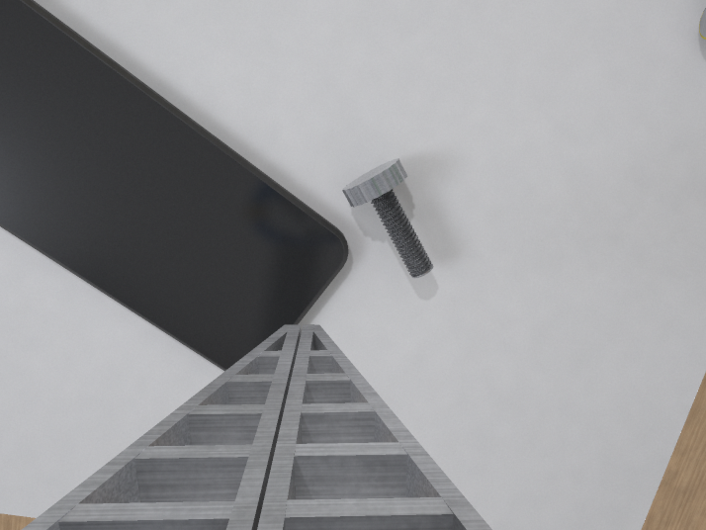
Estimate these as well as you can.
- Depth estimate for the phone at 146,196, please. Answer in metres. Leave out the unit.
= 0.190
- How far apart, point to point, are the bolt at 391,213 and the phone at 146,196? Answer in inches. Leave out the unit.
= 3.6
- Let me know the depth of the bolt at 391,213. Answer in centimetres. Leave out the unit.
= 19.0
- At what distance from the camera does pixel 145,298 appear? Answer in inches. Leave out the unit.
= 7.9
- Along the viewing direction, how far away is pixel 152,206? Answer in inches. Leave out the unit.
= 7.5
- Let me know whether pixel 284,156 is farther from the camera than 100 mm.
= yes
